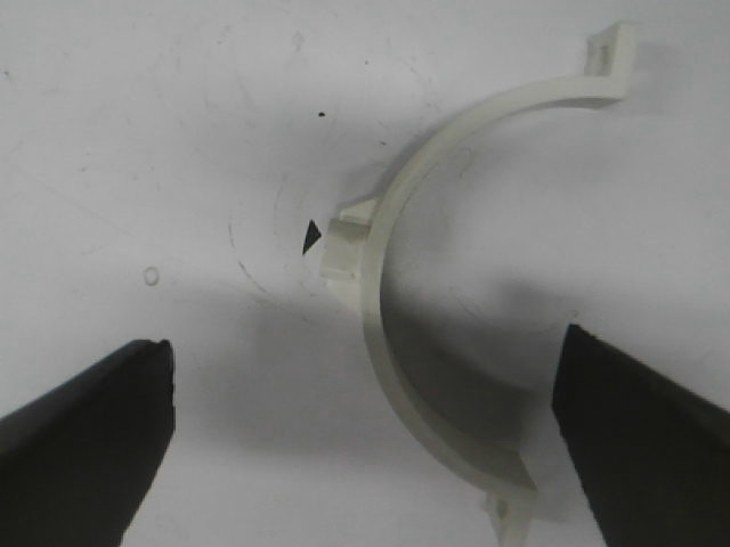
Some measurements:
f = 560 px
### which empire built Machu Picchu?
The Inca Empire built Machu Picchu in the 15th century.

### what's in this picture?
A curved off-white plastic part with small tabs lies on a scuffed white surface, with two dark gripper fingers at the bottom corners.

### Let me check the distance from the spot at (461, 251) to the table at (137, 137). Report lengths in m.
0.105

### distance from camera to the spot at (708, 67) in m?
0.168

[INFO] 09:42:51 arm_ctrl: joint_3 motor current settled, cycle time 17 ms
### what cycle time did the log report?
17 ms

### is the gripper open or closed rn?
Open, fingers wide apart

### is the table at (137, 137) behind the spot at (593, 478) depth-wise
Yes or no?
yes

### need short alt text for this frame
Off-white arc-shaped bracket on a marked white surface, seen from a gripper camera.

